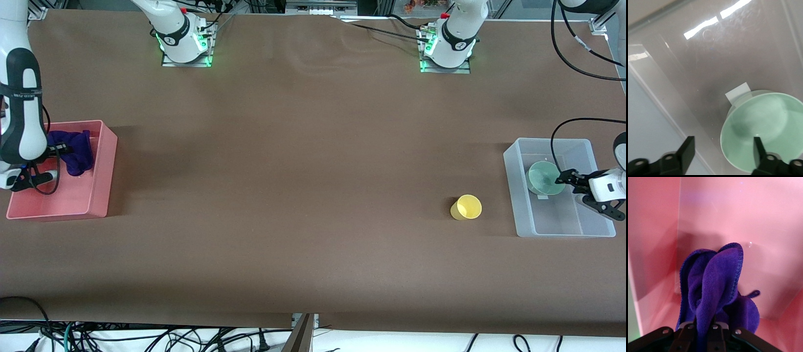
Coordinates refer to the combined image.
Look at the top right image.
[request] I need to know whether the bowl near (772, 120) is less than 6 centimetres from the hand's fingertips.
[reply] no
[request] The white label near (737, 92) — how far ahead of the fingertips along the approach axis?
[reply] 4.1 centimetres
